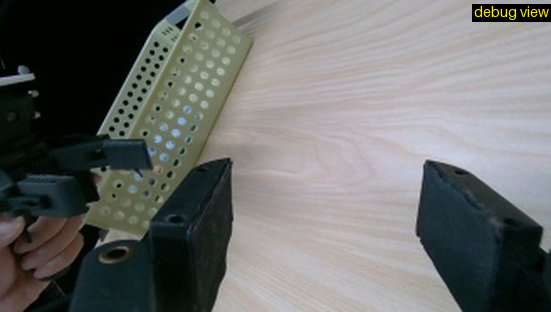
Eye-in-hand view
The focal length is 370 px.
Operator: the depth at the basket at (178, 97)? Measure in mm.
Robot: 411 mm
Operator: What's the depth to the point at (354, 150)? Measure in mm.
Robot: 235 mm
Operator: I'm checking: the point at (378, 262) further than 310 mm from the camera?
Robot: nope
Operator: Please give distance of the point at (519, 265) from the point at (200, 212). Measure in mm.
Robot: 62 mm
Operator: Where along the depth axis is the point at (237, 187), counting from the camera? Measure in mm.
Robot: 334 mm
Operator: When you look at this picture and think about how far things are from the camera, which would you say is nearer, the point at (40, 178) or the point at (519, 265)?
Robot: the point at (519, 265)
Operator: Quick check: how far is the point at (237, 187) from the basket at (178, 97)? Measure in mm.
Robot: 141 mm
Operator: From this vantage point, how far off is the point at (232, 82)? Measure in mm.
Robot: 449 mm
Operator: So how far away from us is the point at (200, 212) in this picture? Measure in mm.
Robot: 75 mm
